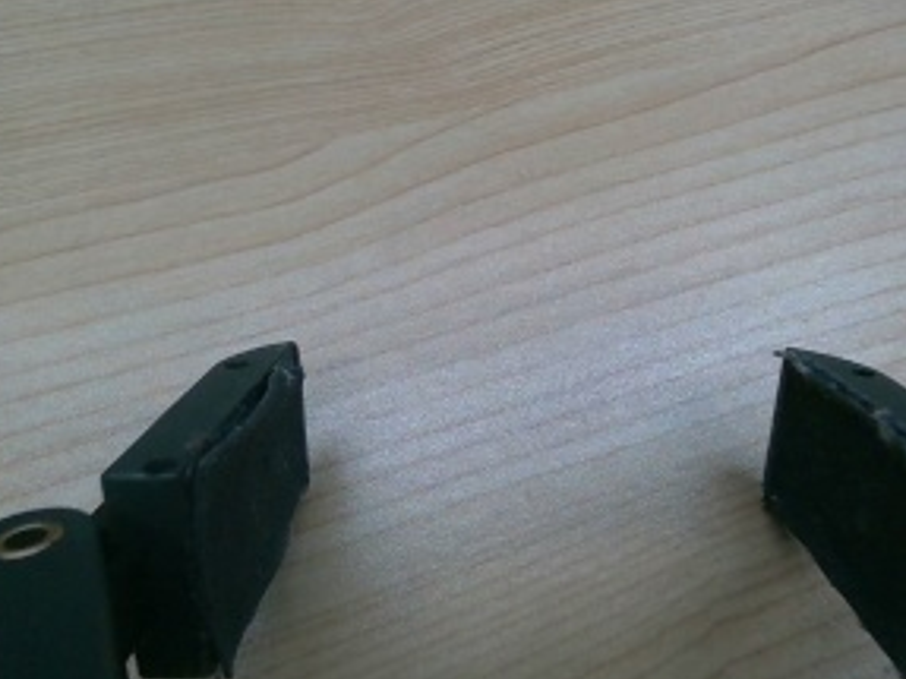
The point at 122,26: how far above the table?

~0.0cm

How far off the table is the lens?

~10.7cm

